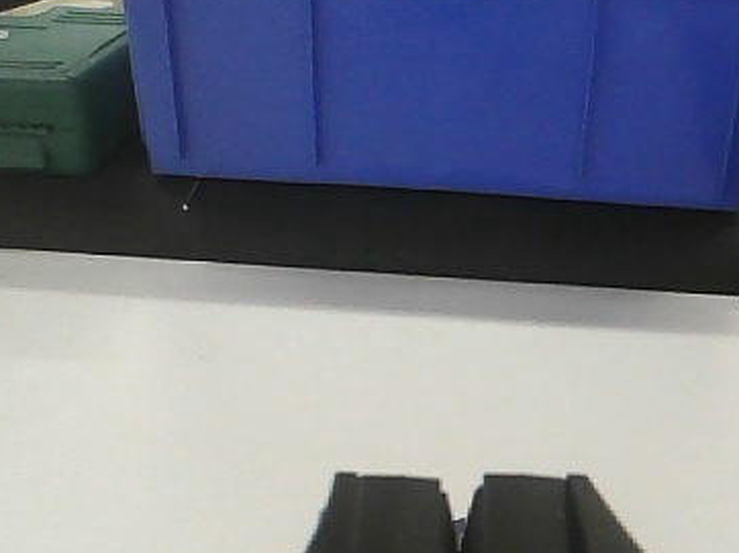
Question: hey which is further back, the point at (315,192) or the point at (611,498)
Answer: The point at (315,192)

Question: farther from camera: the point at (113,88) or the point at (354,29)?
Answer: The point at (113,88)

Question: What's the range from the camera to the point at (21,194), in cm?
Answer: 76.1 centimetres

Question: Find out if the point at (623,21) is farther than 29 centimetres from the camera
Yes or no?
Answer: Yes

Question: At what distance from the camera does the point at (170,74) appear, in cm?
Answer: 73.2 centimetres

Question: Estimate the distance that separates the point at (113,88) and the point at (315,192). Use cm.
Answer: 18.2 centimetres

